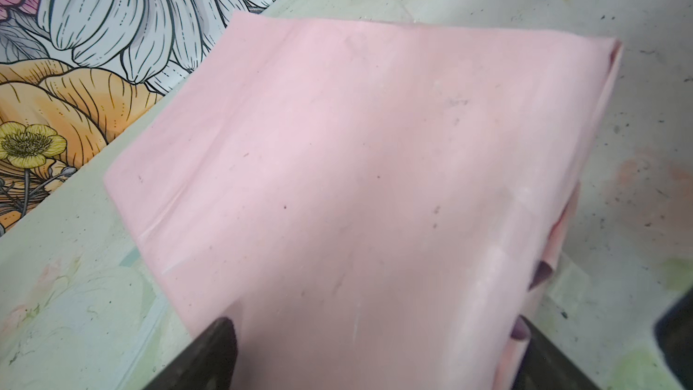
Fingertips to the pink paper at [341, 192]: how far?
0.043 m

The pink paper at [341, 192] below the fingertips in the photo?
no

